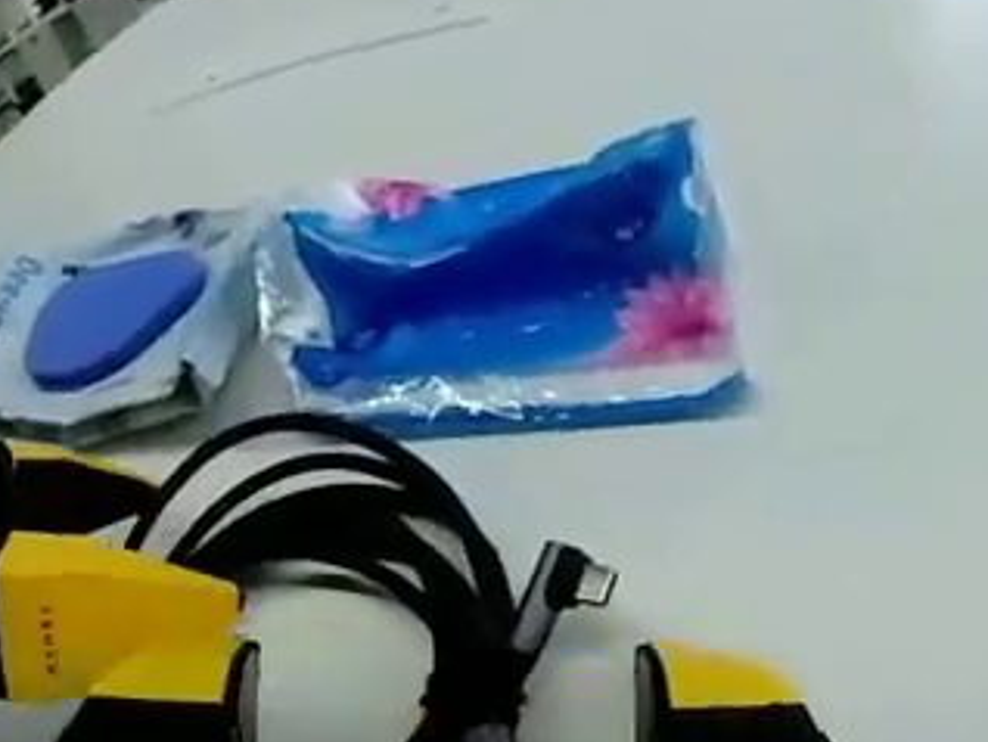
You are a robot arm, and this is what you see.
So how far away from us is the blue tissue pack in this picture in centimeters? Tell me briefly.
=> Close to 18.5cm.
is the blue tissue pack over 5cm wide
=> yep
